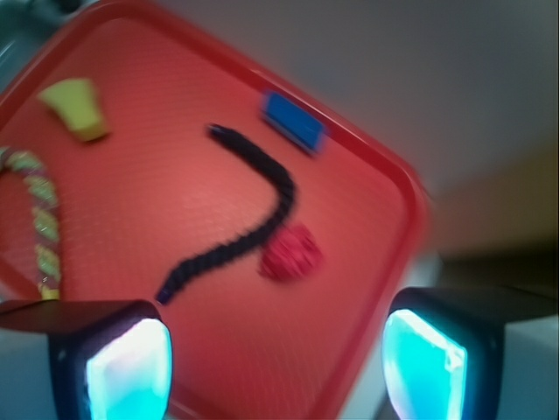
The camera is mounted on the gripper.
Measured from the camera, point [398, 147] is 285 millimeters away.
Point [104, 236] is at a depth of 241 millimeters.
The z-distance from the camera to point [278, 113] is 272 millimeters.
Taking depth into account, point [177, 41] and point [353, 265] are 284 millimeters apart.
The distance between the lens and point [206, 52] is 286 millimeters.
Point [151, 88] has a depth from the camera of 273 millimeters.
